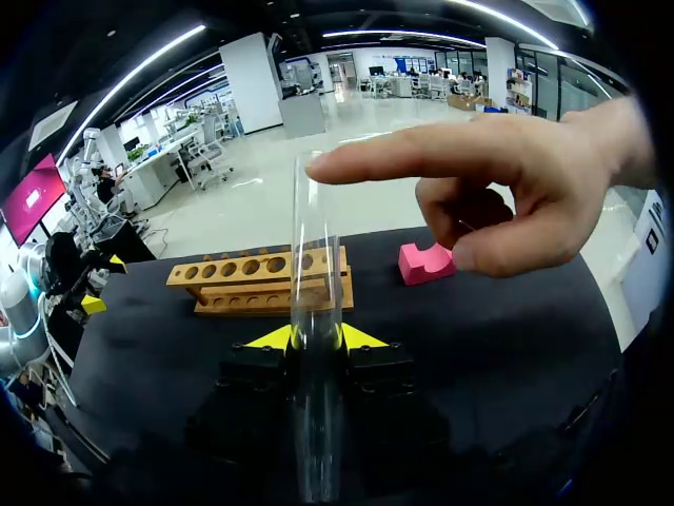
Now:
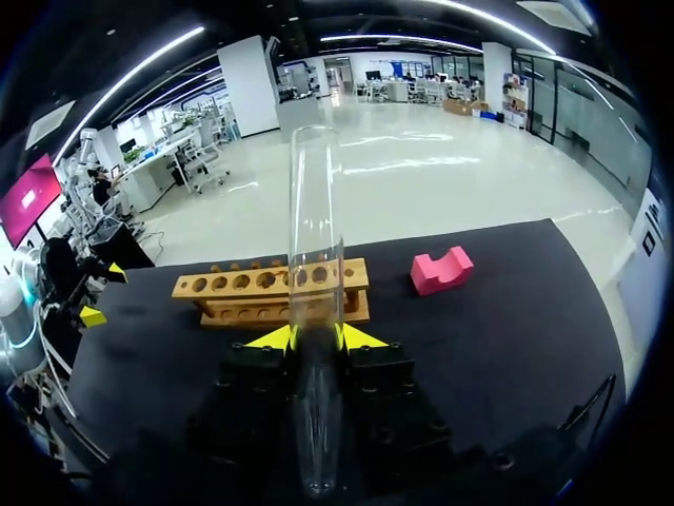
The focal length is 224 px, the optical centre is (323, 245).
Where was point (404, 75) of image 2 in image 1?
[408, 70]
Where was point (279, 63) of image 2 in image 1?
[282, 60]
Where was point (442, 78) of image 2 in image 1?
[446, 73]
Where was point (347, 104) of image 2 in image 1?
[350, 100]
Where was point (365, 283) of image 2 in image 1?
[346, 269]
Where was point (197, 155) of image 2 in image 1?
[200, 152]
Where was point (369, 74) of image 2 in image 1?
[372, 69]
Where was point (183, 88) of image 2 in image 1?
[186, 85]
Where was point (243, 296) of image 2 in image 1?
[231, 282]
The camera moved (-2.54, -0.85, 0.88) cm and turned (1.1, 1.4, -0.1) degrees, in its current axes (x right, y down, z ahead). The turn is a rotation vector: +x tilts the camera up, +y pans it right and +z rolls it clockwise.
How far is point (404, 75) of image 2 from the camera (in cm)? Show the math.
Match in image 1: (408, 70)
Lens distortion: too large to triangulate
Depth ≈ 521.2 cm
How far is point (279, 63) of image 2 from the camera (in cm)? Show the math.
Match in image 1: (282, 60)
Lens distortion: too large to triangulate
Depth ≈ 426.0 cm
